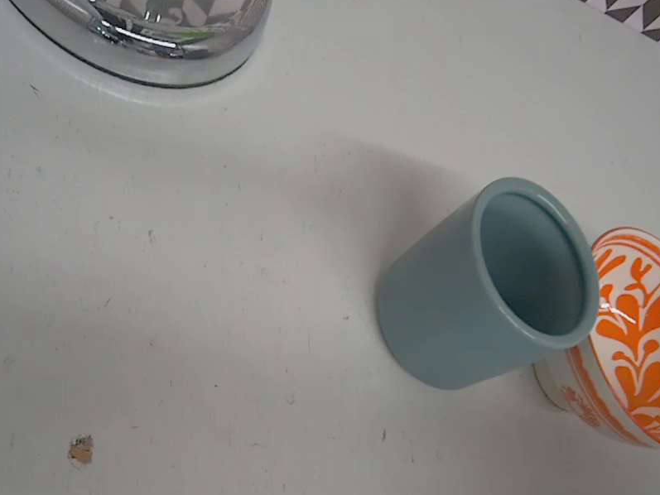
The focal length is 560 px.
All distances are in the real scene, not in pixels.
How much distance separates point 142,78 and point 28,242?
0.331ft

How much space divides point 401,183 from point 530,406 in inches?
5.67

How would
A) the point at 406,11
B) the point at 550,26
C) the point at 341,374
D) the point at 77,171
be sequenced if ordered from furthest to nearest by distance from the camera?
the point at 550,26
the point at 406,11
the point at 341,374
the point at 77,171

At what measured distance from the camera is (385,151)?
362mm

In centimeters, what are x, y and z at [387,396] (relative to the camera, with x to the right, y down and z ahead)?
(3.0, 7.3, 28.6)

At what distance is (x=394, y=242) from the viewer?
334 mm

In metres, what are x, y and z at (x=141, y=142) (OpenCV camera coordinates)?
(-0.091, -0.045, 0.275)

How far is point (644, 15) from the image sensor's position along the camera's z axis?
0.609 meters

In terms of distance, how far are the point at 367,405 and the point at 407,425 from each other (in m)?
0.025

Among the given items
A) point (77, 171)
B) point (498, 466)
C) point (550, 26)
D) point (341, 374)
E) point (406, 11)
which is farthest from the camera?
point (550, 26)

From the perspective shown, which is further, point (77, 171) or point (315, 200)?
point (315, 200)

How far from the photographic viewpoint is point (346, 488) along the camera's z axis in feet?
0.824

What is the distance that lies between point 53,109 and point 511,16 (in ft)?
1.210

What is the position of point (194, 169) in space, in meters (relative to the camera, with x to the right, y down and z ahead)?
(-0.067, -0.034, 0.284)

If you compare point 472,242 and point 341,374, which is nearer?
point 472,242

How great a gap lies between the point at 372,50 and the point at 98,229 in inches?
8.77

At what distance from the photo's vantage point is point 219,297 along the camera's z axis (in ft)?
0.854

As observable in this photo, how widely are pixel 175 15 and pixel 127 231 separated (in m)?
0.106

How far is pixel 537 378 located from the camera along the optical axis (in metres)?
0.350

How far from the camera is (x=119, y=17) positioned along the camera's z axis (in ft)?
0.900

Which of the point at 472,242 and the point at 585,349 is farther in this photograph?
the point at 585,349

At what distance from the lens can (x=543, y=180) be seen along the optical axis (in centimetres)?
43.6

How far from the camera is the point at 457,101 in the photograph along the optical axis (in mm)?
421
